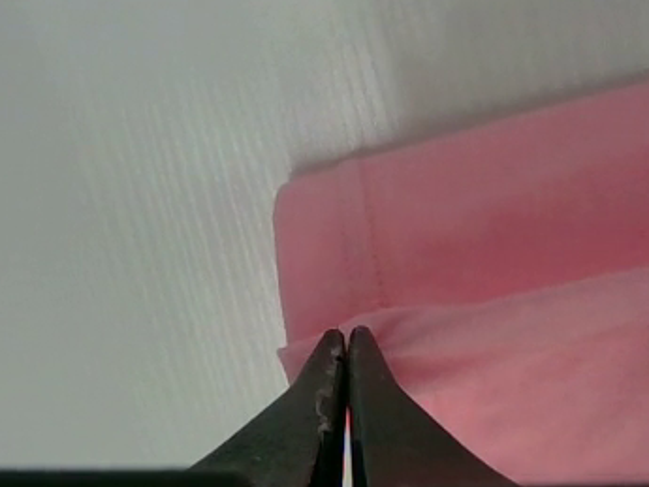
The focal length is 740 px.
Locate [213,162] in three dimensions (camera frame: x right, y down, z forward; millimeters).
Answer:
(-31, -23, 210)

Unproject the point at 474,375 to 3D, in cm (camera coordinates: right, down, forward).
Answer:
(3.9, 3.4, 19.1)

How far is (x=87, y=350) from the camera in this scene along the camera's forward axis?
0.241 meters

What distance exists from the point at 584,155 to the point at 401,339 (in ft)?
0.213

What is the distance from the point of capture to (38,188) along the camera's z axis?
22.6 centimetres

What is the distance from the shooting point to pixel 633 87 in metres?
0.176

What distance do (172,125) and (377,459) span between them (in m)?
0.147

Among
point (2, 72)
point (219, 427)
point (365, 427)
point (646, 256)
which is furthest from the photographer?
point (219, 427)

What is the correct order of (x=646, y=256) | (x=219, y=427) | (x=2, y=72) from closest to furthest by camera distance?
(x=646, y=256)
(x=2, y=72)
(x=219, y=427)

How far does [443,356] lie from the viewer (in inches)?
7.42

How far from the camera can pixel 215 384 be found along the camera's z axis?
23.4cm

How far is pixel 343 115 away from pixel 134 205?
2.74 inches

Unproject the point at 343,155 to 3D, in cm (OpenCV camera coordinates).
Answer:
(0.5, -2.4, 20.1)

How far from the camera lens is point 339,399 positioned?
0.108 meters

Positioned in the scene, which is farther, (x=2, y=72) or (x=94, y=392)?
(x=94, y=392)

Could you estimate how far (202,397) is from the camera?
0.237 metres

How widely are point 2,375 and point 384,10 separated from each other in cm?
17.5

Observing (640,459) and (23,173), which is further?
(23,173)

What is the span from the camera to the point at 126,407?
0.804 ft

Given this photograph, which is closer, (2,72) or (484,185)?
(484,185)

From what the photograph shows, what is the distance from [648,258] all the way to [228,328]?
12.1 centimetres

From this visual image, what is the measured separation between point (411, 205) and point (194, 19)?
76mm

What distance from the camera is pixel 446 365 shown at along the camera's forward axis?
0.621 feet
